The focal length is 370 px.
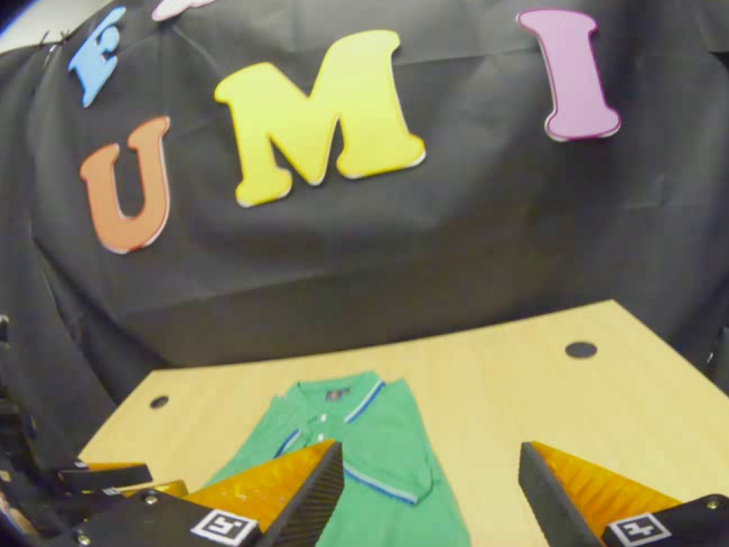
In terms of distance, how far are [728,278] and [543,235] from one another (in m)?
0.513

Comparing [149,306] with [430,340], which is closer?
[430,340]

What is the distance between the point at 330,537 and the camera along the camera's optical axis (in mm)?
277

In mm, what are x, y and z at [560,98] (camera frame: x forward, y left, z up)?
(485, -317, 351)

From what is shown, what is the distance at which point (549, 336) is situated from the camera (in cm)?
53.7

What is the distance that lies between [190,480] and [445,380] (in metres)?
0.426

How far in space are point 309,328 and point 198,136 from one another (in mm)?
488

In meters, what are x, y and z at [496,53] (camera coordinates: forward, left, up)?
(0.488, -0.204, 0.441)

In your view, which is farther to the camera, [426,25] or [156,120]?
[156,120]

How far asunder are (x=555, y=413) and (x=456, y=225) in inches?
14.66

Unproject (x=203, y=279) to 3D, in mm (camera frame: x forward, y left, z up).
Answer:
(683, 330, -11)

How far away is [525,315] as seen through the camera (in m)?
0.636

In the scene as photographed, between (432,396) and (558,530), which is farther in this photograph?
(432,396)

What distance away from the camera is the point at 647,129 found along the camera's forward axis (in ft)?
1.518

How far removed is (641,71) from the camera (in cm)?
42.3

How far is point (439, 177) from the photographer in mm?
571

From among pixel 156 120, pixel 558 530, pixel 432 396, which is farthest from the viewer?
pixel 156 120

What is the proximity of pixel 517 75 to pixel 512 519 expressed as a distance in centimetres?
71.1

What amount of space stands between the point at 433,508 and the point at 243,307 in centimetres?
54.5

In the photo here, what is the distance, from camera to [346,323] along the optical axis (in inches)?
27.09

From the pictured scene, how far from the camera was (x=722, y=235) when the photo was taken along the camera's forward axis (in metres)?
0.479

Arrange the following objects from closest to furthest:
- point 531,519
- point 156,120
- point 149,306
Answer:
point 531,519
point 156,120
point 149,306

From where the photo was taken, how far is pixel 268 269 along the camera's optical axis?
0.665 metres
